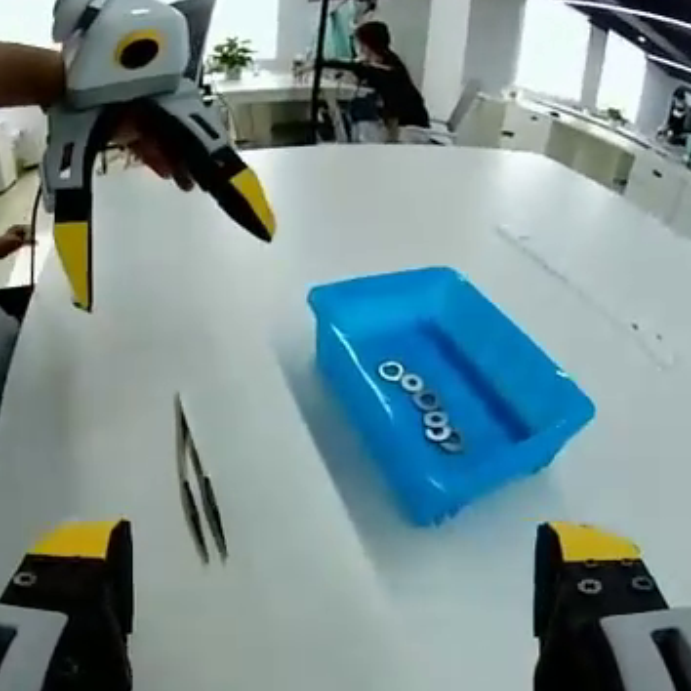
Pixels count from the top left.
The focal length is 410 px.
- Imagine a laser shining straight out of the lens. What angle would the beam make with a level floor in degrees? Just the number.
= 40
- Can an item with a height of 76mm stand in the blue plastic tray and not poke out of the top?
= no
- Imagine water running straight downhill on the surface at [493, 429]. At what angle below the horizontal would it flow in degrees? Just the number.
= 1
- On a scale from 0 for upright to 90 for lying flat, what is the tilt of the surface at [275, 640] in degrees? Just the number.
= 90
